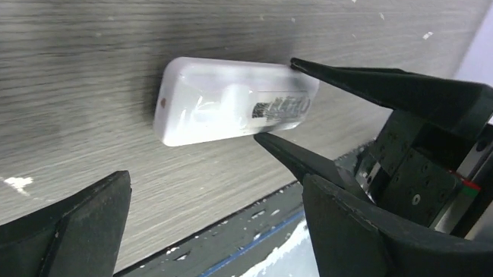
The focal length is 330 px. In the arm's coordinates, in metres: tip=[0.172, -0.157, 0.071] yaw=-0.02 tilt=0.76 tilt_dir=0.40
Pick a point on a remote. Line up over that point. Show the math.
Remote: at (225, 108)
Going straight down, the gripper lands at: (162, 136)
Offset right in the picture ≈ 0.038 m
Offset up in the picture ≈ 0.007 m
Picture right, in the arm's axes = (cos(yaw), sin(yaw)) = (cos(-0.02), sin(-0.02)) = (1.000, -0.020)
Picture up, in the arm's axes = (-sin(yaw), cos(yaw)) = (0.020, 1.000)
Move = offset right · picture right + offset up · picture up = 0.038 · (1.000, -0.020) + 0.007 · (0.020, 1.000) = (0.038, 0.006) m
Target = tip + move = (0.172, -0.157) + (0.038, 0.006) = (0.210, -0.151) m
Distance to move = √(0.038² + 0.006²) = 0.038 m
Lined up before the move (within 0.02 m)? 0.038 ≥ 0.02, so no
